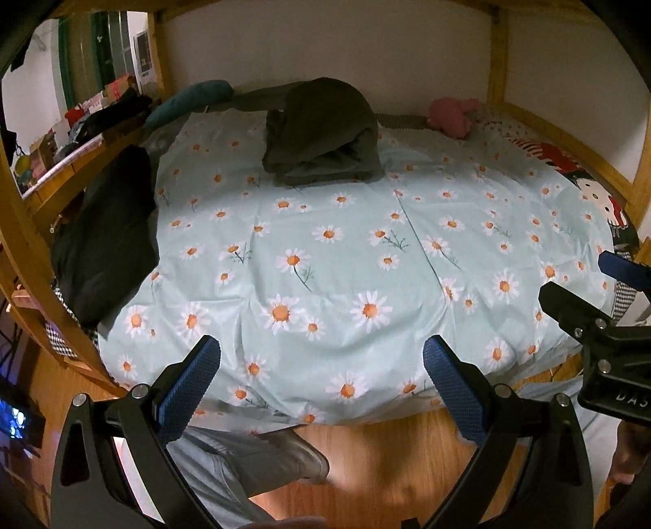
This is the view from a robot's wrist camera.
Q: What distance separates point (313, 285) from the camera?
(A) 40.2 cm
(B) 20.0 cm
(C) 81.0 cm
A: (A)
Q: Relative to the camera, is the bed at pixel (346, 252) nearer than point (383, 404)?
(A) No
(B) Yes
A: (A)
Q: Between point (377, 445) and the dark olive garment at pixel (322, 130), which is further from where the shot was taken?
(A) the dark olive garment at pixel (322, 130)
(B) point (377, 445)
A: (B)
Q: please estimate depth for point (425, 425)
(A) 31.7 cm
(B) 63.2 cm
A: (B)
